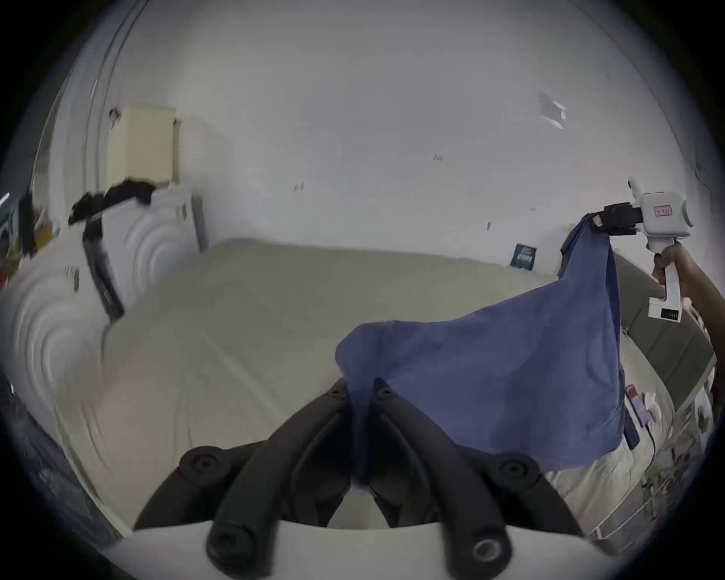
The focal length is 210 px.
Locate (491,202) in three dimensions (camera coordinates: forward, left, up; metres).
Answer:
(0.903, -0.649, 0.446)

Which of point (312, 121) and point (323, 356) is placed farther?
point (312, 121)

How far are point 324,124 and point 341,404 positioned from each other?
1069 millimetres

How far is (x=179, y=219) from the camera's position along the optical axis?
759mm

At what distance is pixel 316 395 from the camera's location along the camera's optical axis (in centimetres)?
33.6

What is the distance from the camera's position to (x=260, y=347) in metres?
0.410

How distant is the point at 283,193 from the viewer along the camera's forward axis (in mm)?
939

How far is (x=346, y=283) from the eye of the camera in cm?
68.2

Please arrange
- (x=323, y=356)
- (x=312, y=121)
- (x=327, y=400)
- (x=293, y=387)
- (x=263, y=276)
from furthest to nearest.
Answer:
(x=312, y=121), (x=263, y=276), (x=323, y=356), (x=293, y=387), (x=327, y=400)

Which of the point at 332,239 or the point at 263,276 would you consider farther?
the point at 332,239

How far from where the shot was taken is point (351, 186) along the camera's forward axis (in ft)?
3.008

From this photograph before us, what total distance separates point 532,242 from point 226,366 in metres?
1.474

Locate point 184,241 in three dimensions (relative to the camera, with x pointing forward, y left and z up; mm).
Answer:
(821, 908, 253)

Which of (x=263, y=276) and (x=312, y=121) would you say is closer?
(x=263, y=276)

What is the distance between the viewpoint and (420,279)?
74.6 cm

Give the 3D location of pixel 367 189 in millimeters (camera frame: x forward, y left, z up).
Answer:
(920, -19, 468)

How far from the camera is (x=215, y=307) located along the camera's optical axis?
1.648 feet

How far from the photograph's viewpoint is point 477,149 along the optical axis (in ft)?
2.552

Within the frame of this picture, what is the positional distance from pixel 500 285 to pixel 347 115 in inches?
39.03

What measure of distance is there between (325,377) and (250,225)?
98.3 centimetres

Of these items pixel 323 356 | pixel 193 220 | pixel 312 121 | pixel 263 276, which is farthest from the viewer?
pixel 193 220

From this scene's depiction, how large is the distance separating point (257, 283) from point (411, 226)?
0.737m

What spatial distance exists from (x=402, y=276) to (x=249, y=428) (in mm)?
646
